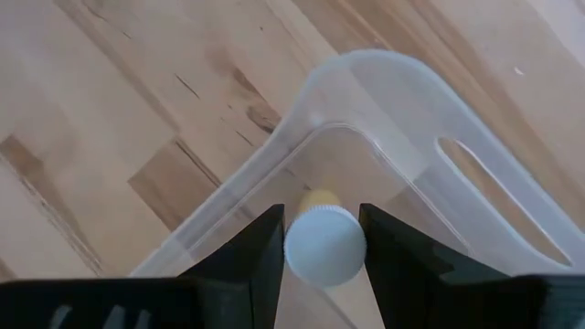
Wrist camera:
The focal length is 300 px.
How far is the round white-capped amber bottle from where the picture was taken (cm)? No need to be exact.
9
